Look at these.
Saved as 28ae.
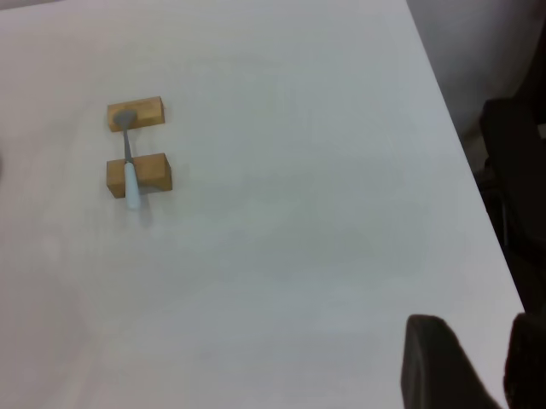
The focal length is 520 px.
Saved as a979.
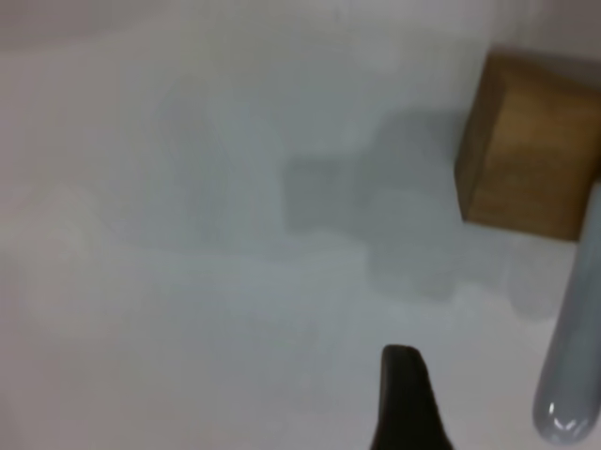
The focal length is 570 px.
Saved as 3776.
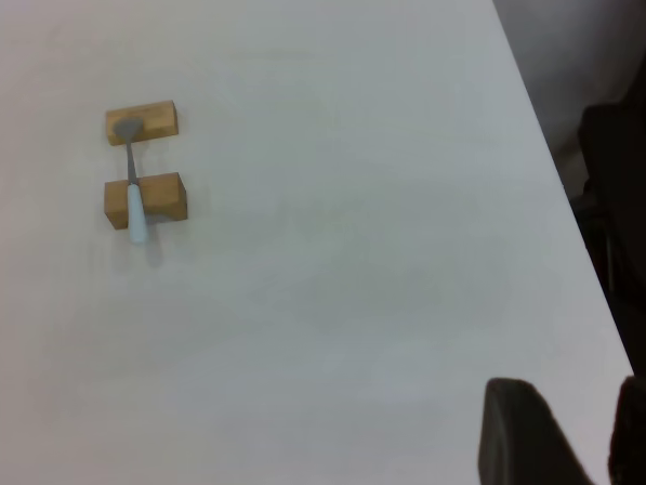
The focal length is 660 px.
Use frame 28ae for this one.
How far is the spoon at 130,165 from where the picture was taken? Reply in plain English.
Depth: 537 mm.
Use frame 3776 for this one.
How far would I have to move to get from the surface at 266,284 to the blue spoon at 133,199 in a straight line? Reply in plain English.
They're about 127 mm apart.
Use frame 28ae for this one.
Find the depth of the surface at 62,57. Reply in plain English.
About 661 mm.
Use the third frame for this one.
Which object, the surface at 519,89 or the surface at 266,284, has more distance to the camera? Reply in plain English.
The surface at 519,89 is further.
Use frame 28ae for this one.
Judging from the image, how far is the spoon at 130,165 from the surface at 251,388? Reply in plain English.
The distance is about 253 mm.
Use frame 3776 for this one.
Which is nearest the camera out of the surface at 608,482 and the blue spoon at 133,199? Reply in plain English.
The surface at 608,482 is the nearer one.
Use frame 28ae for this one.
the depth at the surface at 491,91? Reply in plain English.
That's 1080 mm.
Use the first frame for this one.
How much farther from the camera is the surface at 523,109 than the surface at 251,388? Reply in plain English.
I'd say 343 mm.
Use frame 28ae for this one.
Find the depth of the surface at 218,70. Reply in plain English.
Estimated at 641 mm.
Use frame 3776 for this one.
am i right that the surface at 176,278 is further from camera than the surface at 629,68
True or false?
false
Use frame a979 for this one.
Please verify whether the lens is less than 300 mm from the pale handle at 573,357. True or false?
true
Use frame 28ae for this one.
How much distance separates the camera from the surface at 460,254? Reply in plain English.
I'd say 506 mm.
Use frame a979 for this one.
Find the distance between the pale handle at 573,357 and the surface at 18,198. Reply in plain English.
Estimated: 178 mm.
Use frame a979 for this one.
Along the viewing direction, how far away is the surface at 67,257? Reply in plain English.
Somewhere near 209 mm.
